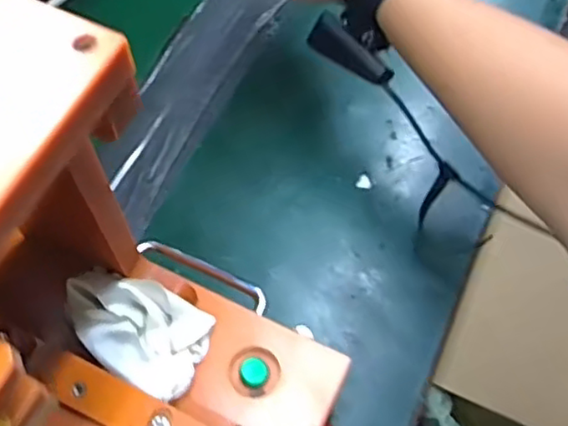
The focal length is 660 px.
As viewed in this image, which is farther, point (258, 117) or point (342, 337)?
point (258, 117)

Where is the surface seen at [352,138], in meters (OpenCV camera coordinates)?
(0.064, -0.069, 0.609)

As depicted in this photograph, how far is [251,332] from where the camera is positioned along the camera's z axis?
15.81 inches

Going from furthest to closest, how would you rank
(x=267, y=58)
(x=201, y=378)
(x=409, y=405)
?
(x=267, y=58), (x=409, y=405), (x=201, y=378)

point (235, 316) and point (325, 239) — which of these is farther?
point (325, 239)

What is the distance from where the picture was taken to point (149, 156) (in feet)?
1.952

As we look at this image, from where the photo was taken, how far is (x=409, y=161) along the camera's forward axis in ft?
1.962

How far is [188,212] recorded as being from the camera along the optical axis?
0.571 meters

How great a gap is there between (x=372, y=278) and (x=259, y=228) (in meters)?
0.105

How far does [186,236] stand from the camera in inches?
22.15

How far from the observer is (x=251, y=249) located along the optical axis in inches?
21.98

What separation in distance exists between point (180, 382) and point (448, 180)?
0.286 m

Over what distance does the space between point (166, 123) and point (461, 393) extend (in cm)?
46.0

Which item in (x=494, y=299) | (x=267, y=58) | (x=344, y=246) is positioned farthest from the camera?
(x=494, y=299)

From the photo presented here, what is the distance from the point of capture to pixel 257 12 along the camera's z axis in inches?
26.95

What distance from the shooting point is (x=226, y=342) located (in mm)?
399

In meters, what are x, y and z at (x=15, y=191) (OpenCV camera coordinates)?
(-0.073, -0.006, 0.178)

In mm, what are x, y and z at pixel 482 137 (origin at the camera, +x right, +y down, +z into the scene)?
(128, -49, 427)

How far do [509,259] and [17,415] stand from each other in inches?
23.72

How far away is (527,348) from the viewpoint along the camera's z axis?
734mm

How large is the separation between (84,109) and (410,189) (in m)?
0.439

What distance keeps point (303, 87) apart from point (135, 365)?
354 millimetres

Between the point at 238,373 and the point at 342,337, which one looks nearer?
the point at 238,373
